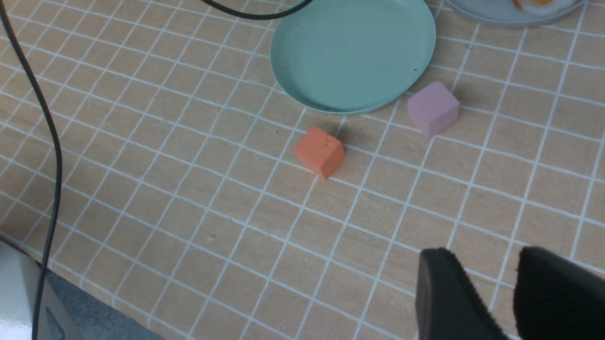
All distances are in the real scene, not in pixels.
How far are point <560, 156> and point <381, 122> from each other?
6.8 inches
How far are point <218, 82> and point <162, 318> from each other?
11.2 inches
How far are point <344, 220> and point <240, 196> from each other?
4.7 inches
Between point <560, 156> and point <44, 78>, which is further from where the shot was taken?
point <44, 78>
